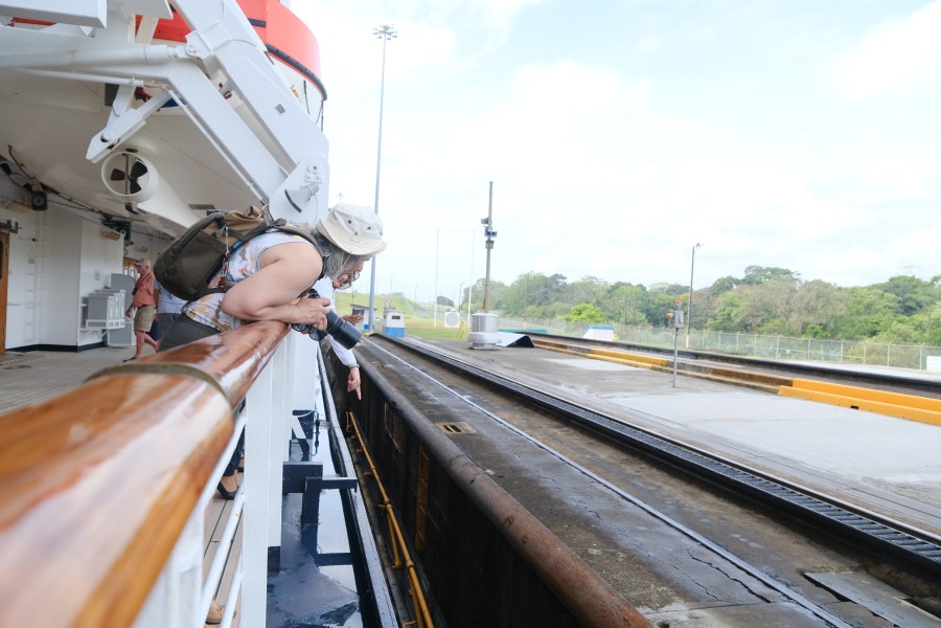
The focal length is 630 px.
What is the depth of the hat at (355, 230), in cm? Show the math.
Edges: (316, 229), (383, 229)
Real size: about 24.4 cm
Size in the image = 383 - 316 = 67 px
Distance from the camera = focal length * real size / size in the image = 630 * 24.4 / 67 = 229.4 cm
